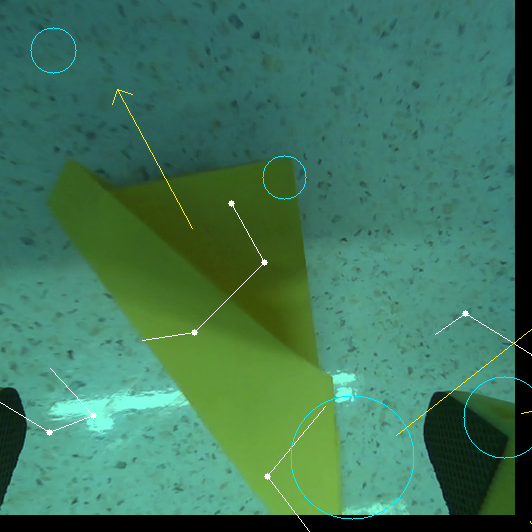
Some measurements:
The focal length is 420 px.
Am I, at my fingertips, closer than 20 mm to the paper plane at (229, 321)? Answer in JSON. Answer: {"result": false}
